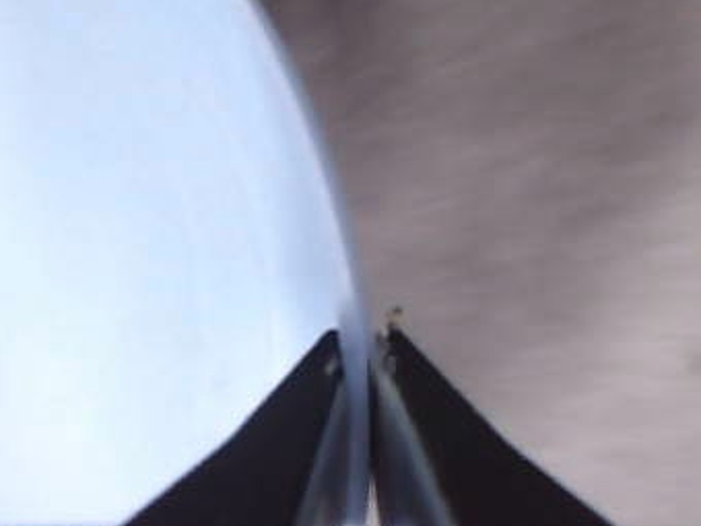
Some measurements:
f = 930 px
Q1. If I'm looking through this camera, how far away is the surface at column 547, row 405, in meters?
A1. It's 0.219 m away.

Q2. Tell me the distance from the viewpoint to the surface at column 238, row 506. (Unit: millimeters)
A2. Close to 86 mm.

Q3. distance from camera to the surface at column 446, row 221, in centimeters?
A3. About 22.0 cm from the camera.

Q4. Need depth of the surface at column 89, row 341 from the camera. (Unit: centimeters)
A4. Roughly 18.0 cm.

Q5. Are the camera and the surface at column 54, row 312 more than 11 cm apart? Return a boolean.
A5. True

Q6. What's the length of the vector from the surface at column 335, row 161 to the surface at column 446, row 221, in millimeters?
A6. approx 32 mm

